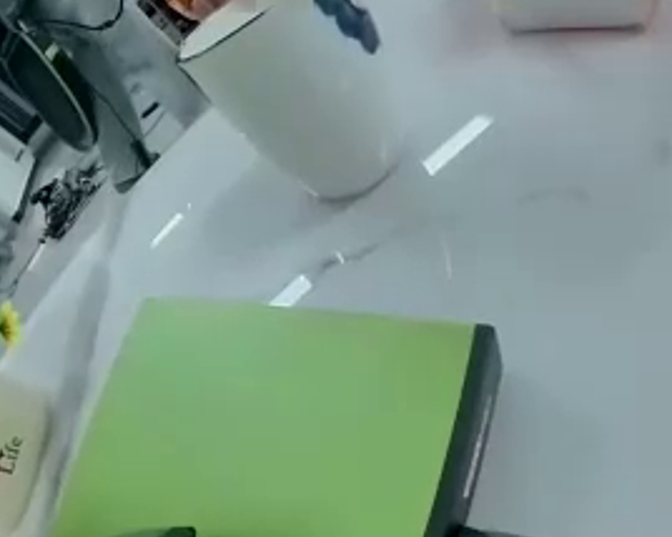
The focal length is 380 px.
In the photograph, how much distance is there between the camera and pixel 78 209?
198.0 cm

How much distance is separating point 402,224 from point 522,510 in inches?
4.77

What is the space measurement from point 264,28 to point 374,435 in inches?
5.01

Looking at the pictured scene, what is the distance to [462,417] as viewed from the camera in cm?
8.0

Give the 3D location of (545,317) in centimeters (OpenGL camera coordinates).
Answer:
(7.0, -1.4, -11.8)

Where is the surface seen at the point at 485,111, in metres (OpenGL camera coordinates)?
(0.075, 0.081, -0.185)

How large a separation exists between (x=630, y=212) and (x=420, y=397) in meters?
0.111

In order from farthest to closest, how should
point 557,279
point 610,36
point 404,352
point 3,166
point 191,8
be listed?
point 3,166 > point 191,8 > point 610,36 > point 557,279 > point 404,352

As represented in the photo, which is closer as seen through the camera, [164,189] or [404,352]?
[404,352]

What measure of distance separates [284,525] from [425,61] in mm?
261

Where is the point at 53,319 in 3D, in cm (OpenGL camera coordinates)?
(-27.0, -3.9, -31.0)

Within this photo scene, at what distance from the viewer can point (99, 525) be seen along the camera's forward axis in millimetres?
97

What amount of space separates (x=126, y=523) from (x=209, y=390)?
54mm

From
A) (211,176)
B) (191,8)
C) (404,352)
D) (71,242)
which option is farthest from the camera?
(71,242)

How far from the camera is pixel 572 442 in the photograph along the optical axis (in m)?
0.093

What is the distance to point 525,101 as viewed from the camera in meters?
0.177

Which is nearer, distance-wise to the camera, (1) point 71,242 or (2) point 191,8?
(2) point 191,8

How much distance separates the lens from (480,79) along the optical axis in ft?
0.661

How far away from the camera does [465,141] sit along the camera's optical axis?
17.9 cm

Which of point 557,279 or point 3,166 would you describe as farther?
point 3,166

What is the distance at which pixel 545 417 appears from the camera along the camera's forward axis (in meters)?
0.101

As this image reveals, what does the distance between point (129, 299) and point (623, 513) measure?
0.291m

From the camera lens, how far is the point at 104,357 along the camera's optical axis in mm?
229
